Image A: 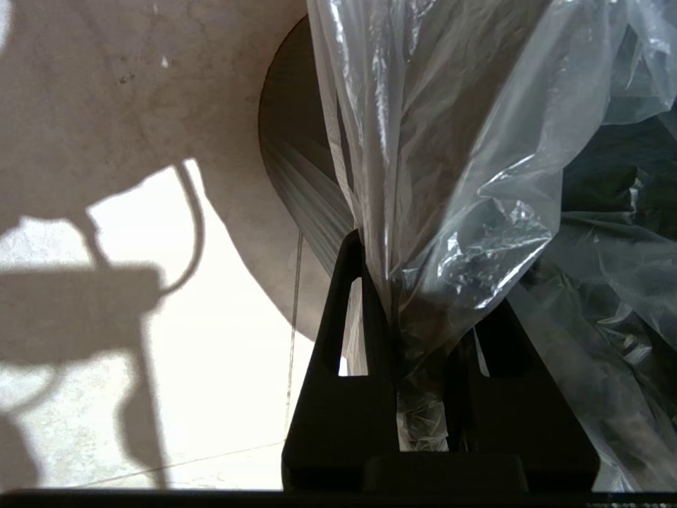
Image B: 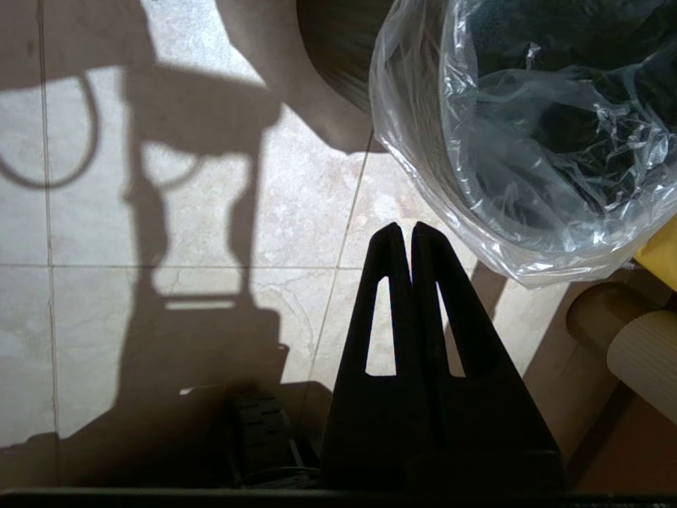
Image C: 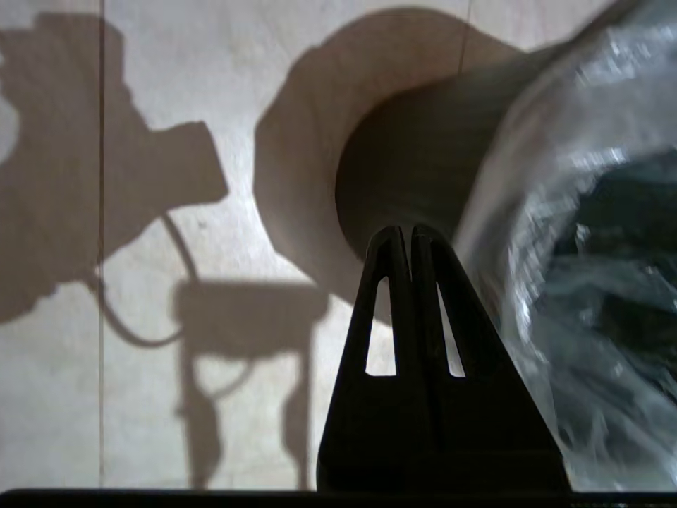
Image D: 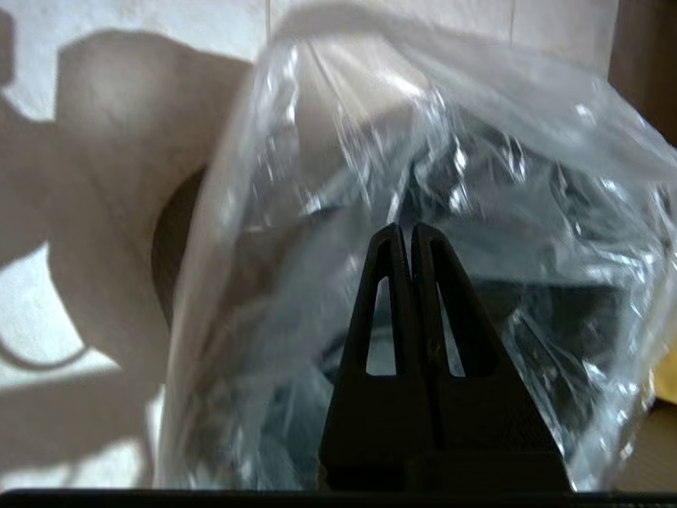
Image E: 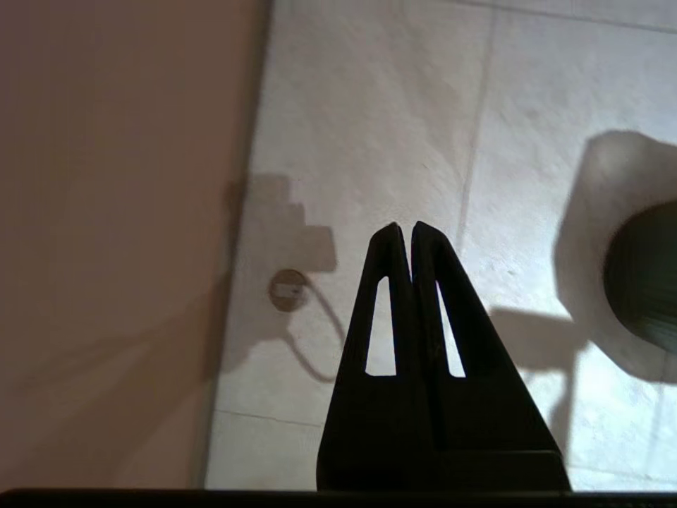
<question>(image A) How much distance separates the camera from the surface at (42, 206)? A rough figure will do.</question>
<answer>315 millimetres.</answer>
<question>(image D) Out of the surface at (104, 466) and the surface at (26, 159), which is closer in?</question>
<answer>The surface at (26, 159).</answer>
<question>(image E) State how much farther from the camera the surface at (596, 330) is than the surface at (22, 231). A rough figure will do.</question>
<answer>306 millimetres.</answer>
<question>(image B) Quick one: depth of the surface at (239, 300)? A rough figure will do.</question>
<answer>563 millimetres.</answer>
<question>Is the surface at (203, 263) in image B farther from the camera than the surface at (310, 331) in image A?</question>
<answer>Yes.</answer>
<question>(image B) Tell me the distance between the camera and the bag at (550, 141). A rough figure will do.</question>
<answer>335 millimetres.</answer>
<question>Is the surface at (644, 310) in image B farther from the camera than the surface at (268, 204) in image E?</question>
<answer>Yes.</answer>
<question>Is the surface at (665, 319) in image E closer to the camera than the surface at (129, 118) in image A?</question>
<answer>No.</answer>
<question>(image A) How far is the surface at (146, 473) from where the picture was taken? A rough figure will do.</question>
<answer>421 millimetres.</answer>
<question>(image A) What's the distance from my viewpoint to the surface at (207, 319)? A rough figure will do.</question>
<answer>388 millimetres.</answer>
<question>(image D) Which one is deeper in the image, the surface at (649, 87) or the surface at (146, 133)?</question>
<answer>The surface at (649, 87).</answer>
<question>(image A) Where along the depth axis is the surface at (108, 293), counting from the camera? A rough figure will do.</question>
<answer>351 millimetres.</answer>
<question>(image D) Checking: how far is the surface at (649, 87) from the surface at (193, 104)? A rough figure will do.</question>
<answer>658 millimetres.</answer>
